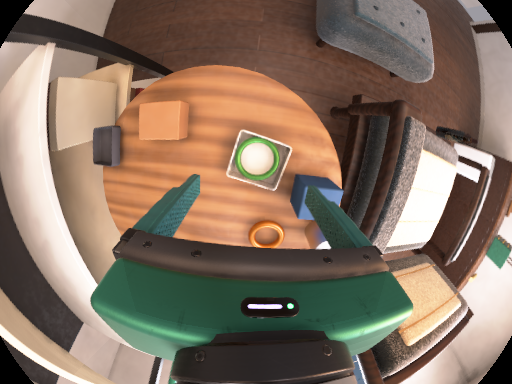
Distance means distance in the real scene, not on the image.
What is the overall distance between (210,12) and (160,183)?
133.3 centimetres

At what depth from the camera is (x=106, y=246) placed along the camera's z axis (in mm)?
786

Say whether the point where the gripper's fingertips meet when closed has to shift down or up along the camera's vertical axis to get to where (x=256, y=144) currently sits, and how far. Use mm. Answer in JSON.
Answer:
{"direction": "up", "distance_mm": 100}

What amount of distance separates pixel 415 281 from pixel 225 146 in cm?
123.4

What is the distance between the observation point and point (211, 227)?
462 mm

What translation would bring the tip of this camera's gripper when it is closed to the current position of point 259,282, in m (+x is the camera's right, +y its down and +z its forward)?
(0.004, 0.036, -0.150)

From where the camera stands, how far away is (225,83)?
0.326 m

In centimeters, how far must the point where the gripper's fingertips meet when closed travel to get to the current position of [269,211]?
24.8

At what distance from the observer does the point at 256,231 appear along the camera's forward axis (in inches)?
17.65

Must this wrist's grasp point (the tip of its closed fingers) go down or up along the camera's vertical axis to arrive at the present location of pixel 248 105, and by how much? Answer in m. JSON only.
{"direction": "up", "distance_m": 0.181}

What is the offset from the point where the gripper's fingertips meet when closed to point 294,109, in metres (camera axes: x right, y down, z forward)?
(0.086, -0.177, 0.144)

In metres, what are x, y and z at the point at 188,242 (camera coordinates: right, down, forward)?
(-0.031, 0.023, 0.074)

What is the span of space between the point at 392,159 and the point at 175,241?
1.834 feet

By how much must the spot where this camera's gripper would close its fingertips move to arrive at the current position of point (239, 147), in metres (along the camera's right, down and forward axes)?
(-0.033, -0.091, 0.159)

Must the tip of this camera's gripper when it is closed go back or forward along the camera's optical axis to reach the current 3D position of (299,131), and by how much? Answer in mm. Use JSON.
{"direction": "forward", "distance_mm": 163}

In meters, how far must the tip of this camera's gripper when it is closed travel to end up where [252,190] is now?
0.215

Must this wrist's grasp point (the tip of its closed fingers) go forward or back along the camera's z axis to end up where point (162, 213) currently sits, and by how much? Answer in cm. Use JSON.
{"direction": "back", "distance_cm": 9.6}

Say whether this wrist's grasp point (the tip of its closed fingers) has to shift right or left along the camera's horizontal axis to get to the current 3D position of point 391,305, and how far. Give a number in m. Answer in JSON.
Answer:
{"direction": "right", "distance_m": 0.055}

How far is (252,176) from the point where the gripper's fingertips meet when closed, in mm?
187

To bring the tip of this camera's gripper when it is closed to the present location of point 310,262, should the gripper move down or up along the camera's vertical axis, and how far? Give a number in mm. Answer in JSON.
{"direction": "down", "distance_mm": 35}
